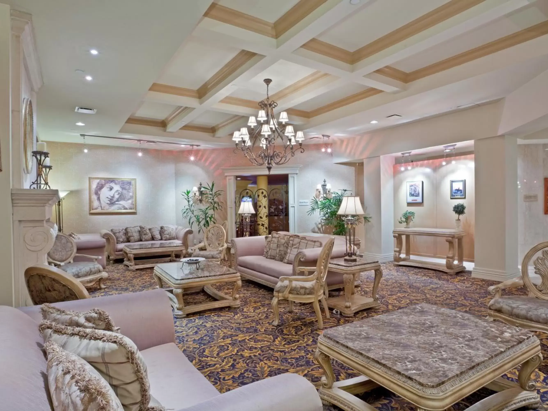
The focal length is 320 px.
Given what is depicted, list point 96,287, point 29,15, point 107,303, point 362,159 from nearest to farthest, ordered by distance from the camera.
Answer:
point 107,303
point 29,15
point 96,287
point 362,159

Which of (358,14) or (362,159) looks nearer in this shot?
(358,14)

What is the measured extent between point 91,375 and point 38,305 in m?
1.47

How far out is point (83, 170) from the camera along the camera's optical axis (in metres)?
8.08

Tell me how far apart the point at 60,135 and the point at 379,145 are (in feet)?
23.2

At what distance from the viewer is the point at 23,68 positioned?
2.99 meters

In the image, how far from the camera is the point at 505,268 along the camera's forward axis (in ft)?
17.6

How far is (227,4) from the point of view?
9.93 feet

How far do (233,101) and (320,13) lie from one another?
3113mm

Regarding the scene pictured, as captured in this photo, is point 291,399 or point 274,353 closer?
point 291,399

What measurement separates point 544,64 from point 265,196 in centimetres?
756

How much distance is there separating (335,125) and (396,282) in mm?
3157

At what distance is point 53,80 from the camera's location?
3927mm

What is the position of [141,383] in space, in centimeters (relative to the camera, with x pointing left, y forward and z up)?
(47, 115, -64)

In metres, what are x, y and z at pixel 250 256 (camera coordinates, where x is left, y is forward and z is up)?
(0.40, 5.68, -0.89)

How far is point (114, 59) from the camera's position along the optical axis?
3.41 metres

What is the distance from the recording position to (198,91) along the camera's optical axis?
17.2 ft

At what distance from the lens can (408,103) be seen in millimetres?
5091

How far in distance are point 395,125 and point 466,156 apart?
6.05 ft

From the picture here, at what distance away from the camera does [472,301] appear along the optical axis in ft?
14.4

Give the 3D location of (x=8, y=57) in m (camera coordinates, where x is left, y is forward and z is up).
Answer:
(1.98, 2.39, 1.10)

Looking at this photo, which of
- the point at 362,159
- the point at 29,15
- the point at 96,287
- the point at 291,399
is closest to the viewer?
the point at 291,399

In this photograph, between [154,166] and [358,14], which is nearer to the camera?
[358,14]
